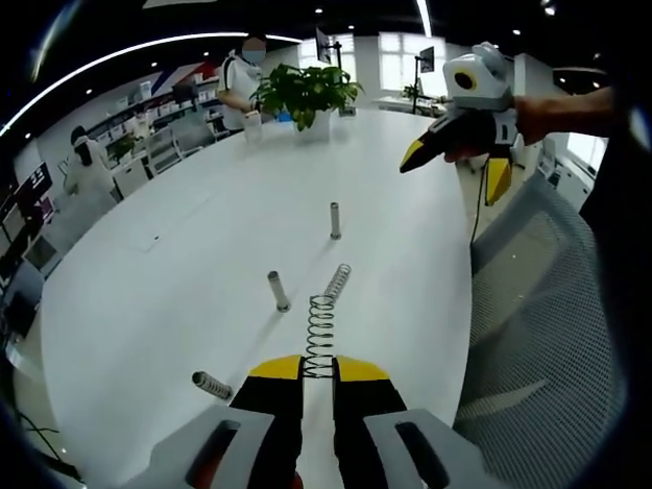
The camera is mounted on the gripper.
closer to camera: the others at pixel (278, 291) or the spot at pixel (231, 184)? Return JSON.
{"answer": "others at pixel (278, 291)"}
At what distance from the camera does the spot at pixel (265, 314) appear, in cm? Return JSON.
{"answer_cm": 24.3}
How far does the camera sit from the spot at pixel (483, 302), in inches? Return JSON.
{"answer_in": 10.5}
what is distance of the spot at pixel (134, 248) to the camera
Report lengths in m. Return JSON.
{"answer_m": 0.367}
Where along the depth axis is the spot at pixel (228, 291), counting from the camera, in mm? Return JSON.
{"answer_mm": 271}
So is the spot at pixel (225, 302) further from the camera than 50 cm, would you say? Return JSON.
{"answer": false}
